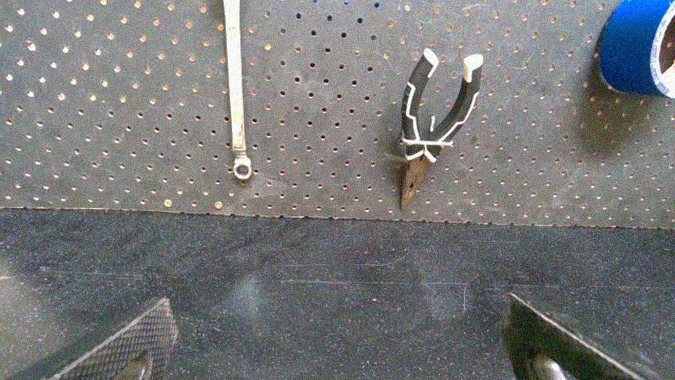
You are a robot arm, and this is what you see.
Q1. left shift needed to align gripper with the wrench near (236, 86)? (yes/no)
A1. Yes.

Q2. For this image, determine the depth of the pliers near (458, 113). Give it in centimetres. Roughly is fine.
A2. Around 28 centimeters.

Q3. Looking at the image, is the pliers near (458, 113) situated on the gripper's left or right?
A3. Right.

